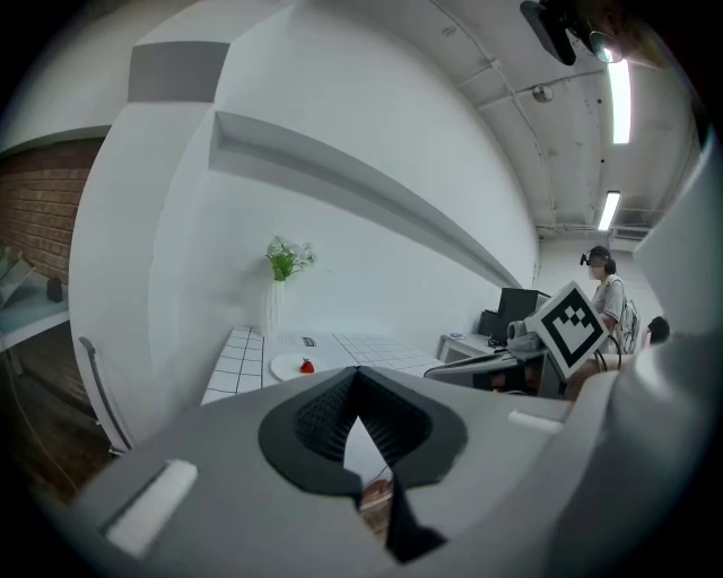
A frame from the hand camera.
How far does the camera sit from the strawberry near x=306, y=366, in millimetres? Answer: Approximately 408 millimetres
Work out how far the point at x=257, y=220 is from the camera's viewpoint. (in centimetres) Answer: Approximately 56.3 centimetres
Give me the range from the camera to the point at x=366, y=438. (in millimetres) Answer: Approximately 239 millimetres
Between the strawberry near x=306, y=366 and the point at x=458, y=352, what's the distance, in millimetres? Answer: Approximately 1276 millimetres
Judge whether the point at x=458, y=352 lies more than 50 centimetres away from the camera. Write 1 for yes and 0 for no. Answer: 1
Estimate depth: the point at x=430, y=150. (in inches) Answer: Approximately 30.1 inches
